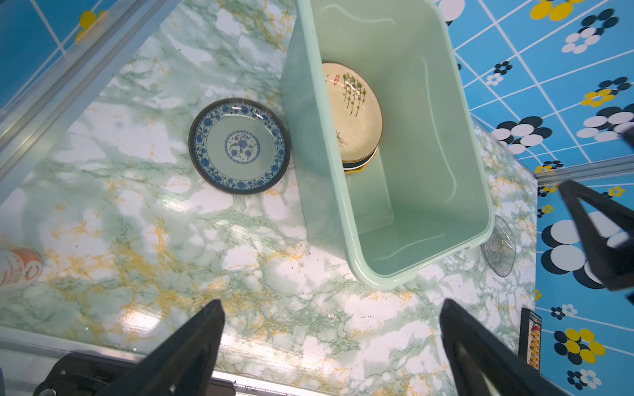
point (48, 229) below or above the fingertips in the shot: above
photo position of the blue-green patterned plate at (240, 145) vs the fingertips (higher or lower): higher
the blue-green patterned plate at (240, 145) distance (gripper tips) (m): 0.330
